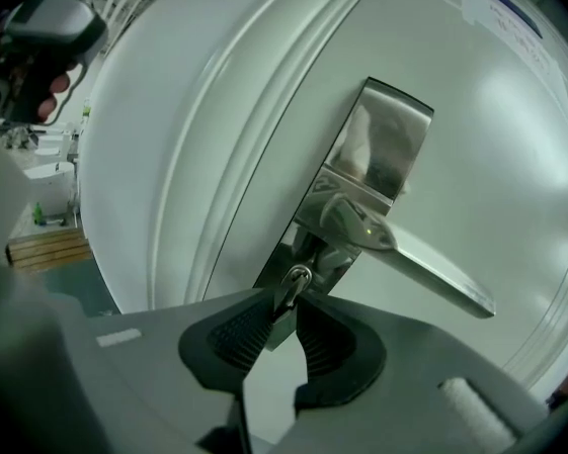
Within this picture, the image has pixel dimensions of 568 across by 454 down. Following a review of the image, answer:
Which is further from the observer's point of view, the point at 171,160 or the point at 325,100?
the point at 171,160

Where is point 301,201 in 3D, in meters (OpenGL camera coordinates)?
(0.015, 0.023, -0.135)

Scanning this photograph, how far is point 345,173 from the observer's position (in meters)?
0.108

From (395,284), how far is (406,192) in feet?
0.265

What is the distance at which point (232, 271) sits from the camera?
17.6 centimetres

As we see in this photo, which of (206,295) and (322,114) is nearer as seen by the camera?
(322,114)

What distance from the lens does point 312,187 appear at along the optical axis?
119 millimetres

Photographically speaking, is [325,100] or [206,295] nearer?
[325,100]

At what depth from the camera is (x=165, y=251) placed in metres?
0.197

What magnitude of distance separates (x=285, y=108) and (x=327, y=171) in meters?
0.079

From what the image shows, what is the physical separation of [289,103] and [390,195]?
12.5 cm

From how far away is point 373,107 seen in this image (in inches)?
3.60

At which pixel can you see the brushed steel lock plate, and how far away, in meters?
(386,146), 0.094 meters

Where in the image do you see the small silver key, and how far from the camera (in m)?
[292,282], 0.140 m

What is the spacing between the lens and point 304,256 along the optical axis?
134mm

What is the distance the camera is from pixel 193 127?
5.37 inches

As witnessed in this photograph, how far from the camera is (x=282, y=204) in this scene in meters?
0.141

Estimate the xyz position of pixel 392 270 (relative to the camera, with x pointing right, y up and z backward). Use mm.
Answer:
(94, -39, -115)

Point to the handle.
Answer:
(428, 265)

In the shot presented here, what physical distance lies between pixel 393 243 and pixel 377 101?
4.55 inches
